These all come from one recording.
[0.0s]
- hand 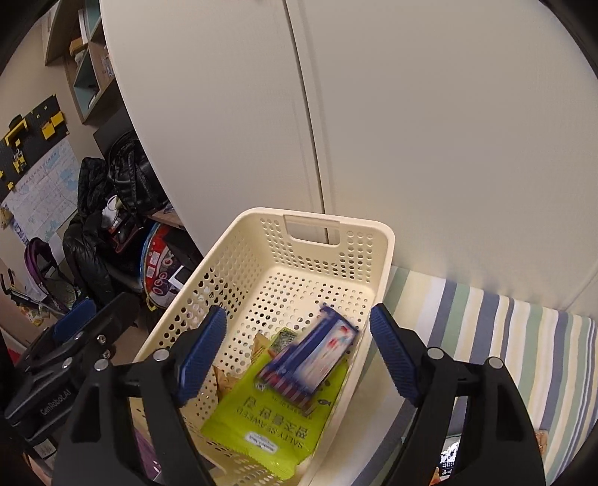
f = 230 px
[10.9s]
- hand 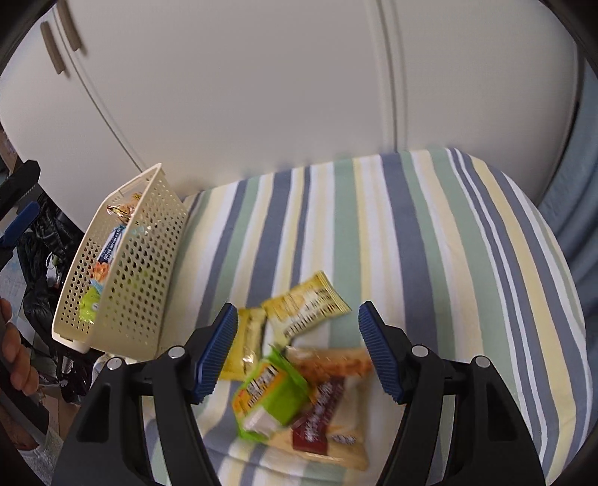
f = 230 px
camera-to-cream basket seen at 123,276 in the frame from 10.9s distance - 20.7 centimetres
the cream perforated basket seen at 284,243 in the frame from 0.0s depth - 30.3 centimetres
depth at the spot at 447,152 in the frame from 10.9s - 28.5 centimetres
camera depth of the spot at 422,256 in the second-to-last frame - 27.2 centimetres
